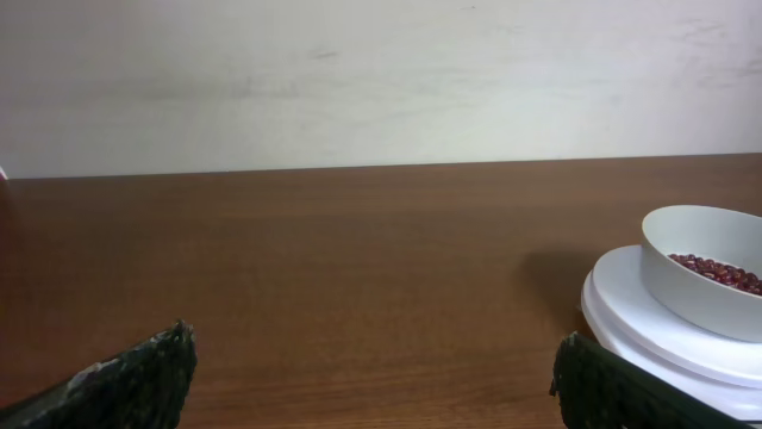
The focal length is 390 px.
### I need to center on the bowl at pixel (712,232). Shift left or right?
Options: right | left
right

### how far ahead of the gripper tips is the scale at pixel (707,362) along its axis
Options: 6 centimeters | 11 centimeters | 37 centimeters | 20 centimeters
11 centimeters

### Lateral shift needed to align the end effector with the scale?
Options: 21 centimeters to the right | 21 centimeters to the left
21 centimeters to the right

### vertical gripper-frame offset to the scale?
Options: 12 centimeters up | 12 centimeters down
12 centimeters down

### Range to the bowl?
Options: 18 centimeters | 32 centimeters | 56 centimeters
32 centimeters

